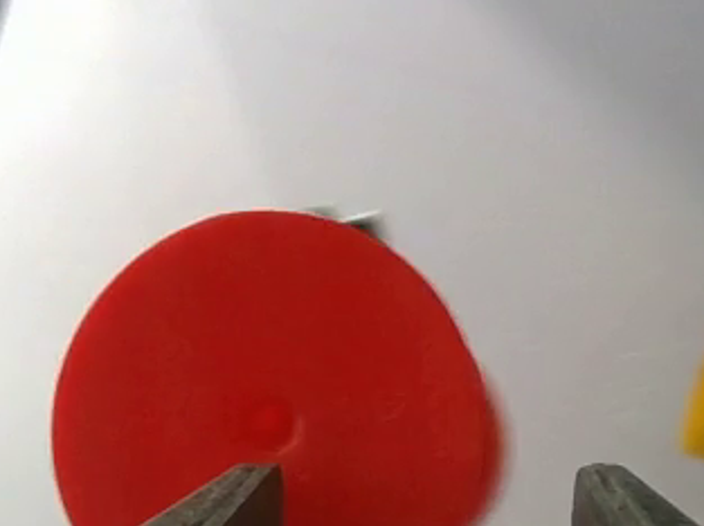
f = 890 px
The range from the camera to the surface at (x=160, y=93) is 95 centimetres.
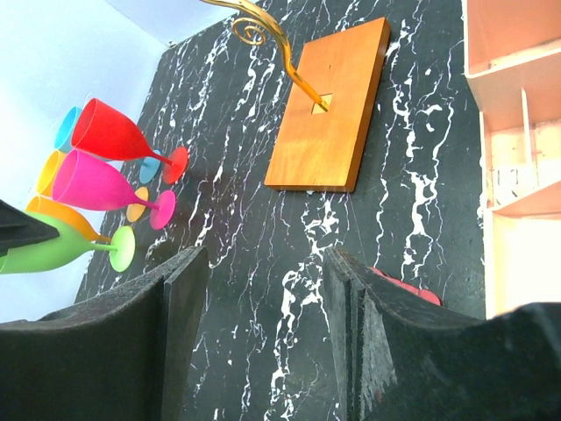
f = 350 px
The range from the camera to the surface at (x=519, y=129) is 27 centimetres.
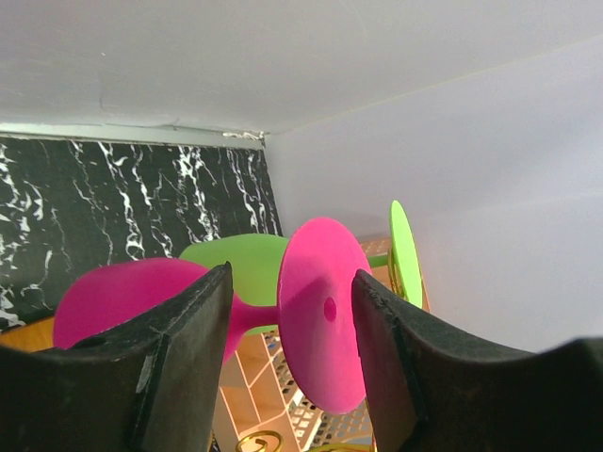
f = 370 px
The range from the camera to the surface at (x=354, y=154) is 77 centimetres.
